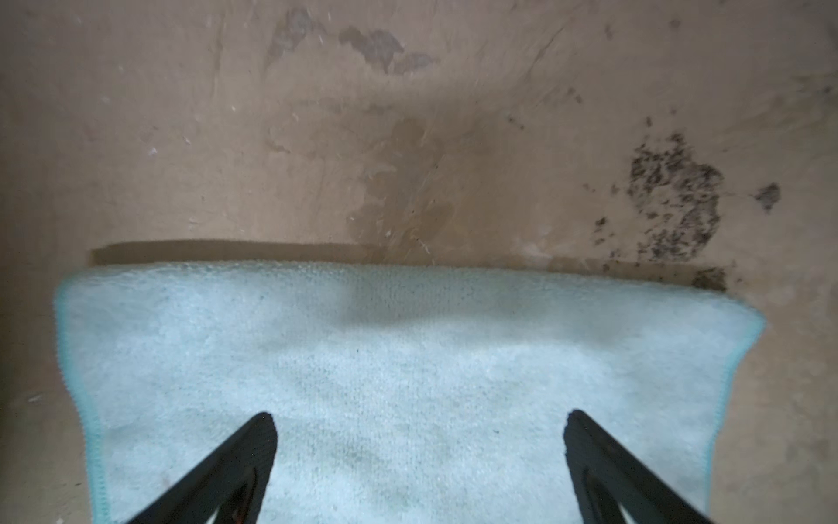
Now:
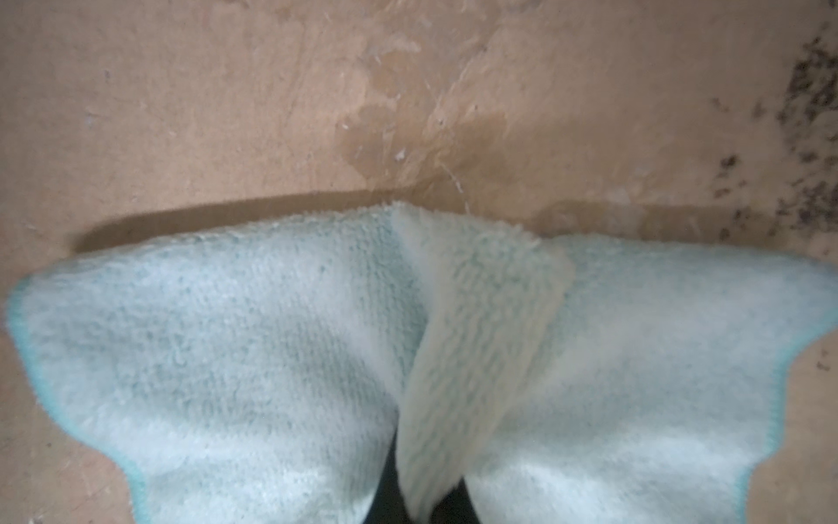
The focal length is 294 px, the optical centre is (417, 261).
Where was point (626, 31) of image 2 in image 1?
[523, 149]
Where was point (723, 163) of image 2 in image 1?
[597, 222]
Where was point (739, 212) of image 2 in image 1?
[613, 253]
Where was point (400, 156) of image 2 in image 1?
[388, 234]
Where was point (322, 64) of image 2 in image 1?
[336, 182]
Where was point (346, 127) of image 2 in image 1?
[352, 219]
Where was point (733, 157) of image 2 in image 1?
[603, 219]
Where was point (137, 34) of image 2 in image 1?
[222, 173]
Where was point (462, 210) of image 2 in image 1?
[430, 263]
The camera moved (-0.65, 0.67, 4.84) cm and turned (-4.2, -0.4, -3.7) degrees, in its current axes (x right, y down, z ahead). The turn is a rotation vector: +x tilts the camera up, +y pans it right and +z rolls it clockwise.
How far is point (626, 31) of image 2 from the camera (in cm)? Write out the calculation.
In image 1: (523, 149)
Lens distortion: small, but non-square pixels can throw off triangulation
Estimated depth ~ 8.4 cm
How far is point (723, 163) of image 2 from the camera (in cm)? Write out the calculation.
In image 1: (597, 222)
Lens distortion: small
Without the rotation = (597, 222) rotated by (4.2, 0.4, 3.7) degrees = (605, 212)
Disparity in x = 605 - 723 = -118 px
Pixels from centre = 605 - 417 = 188 px
Depth = (focal length * move right - pixels from centre * move ahead) / disparity = (294 * (-0.65) - 188 * 4.84) / (-118) = (-191.1 - 909.92) / (-118) = -1101.02 / (-118) = 9.3 cm
